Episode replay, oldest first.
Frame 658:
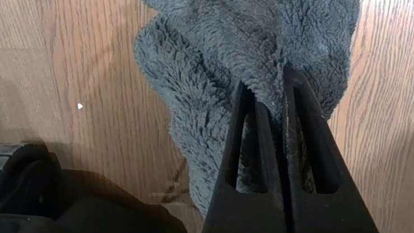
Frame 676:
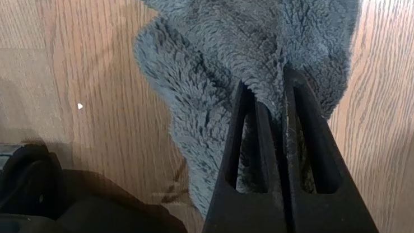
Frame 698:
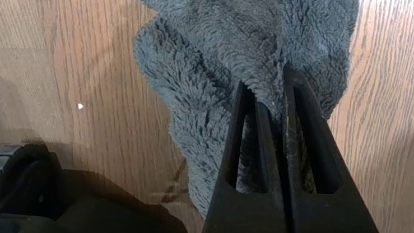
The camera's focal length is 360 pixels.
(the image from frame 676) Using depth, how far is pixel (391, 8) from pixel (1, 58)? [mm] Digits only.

520

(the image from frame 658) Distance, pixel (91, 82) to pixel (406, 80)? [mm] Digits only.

431

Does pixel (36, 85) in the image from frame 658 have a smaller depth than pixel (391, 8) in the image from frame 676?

No.

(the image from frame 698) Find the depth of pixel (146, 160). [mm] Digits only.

568

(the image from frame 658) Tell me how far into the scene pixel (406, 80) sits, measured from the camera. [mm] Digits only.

463

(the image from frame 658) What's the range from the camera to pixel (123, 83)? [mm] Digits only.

514

